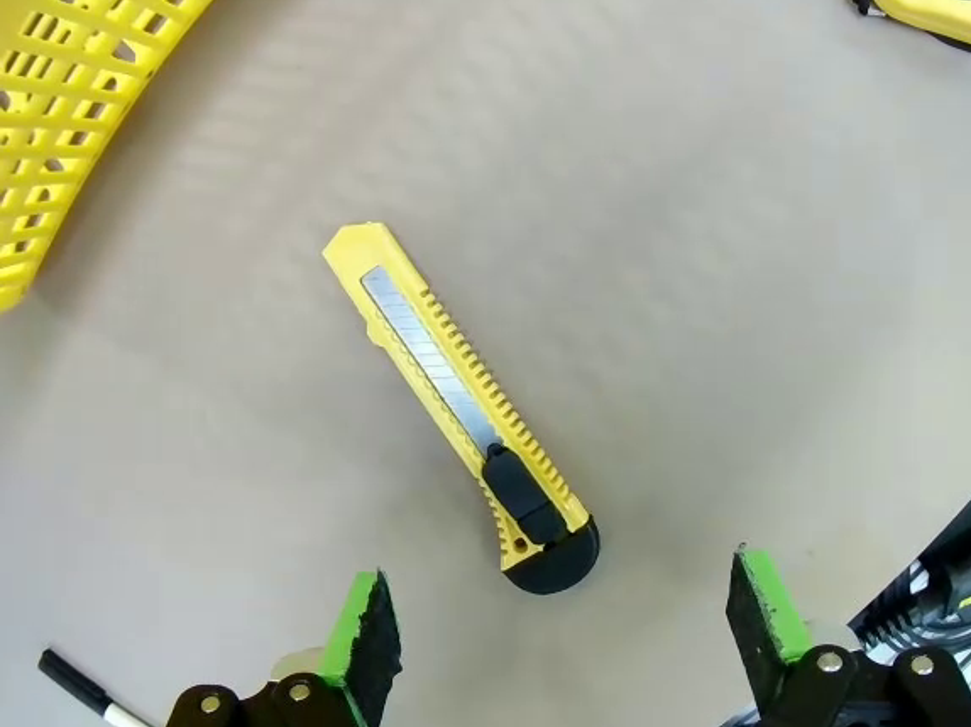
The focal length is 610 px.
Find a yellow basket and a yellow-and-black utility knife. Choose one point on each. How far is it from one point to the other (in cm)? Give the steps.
Yellow basket: pixel (85, 39), depth ≈ 11.7 cm
Yellow-and-black utility knife: pixel (547, 533), depth ≈ 20.5 cm
Offset across the image ≈ 19.8 cm
Depth offset = 20.5 − 11.7 = 8.8 cm
Total distance = √(offset across the image² + depth offset²) = √(19.8² + 8.8²) = 21.7 cm
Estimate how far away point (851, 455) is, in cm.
21.2
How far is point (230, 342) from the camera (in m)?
0.202
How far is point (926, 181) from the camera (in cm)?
18.7
